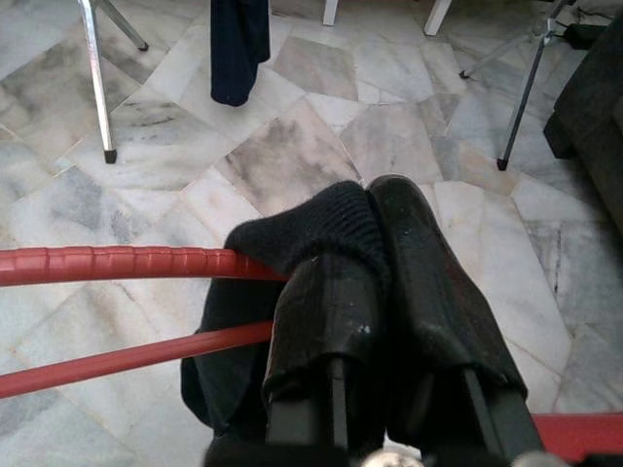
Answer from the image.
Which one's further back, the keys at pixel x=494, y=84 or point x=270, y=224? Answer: can't see any keys
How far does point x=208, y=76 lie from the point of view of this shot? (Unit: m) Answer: about 1.09 m
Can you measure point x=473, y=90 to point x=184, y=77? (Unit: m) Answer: about 0.87 m
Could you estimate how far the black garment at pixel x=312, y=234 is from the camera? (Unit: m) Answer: about 0.07 m
